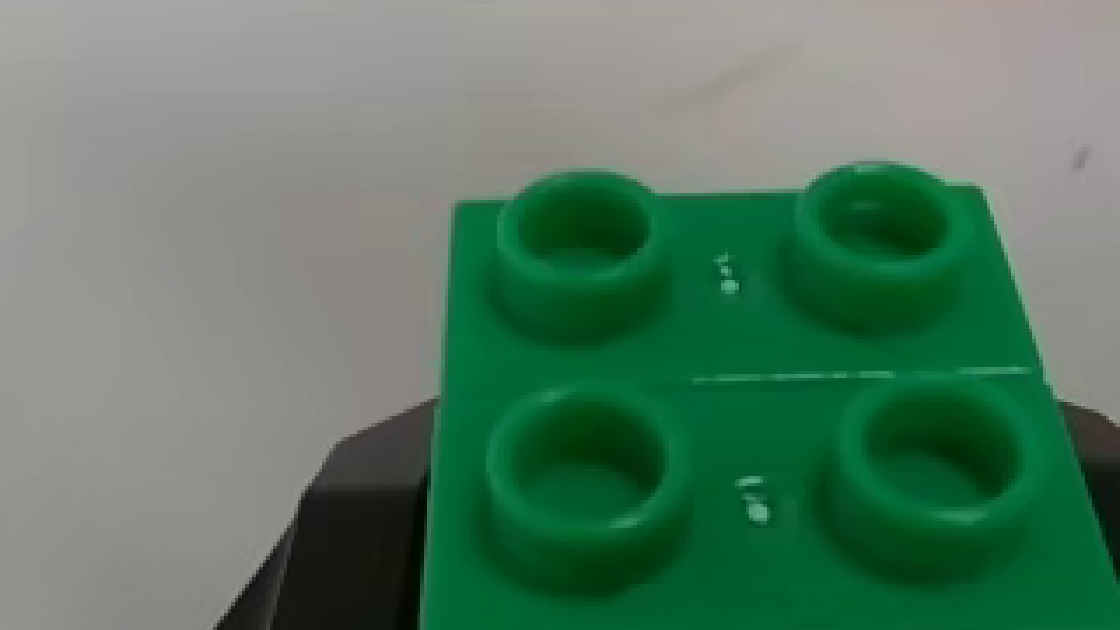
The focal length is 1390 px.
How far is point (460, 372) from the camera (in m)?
0.08
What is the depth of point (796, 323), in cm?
7.6
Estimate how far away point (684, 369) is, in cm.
7.4
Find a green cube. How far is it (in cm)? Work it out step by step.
Pixel: (771, 586)
Endpoints: (428, 509), (1090, 509)
Size in the image = 1090 - 428 = 662 px
Actual size ≈ 3.3 cm
Depth = focal length * actual size / size in the image = 1390 * 3.3 / 662 = 6.9 cm
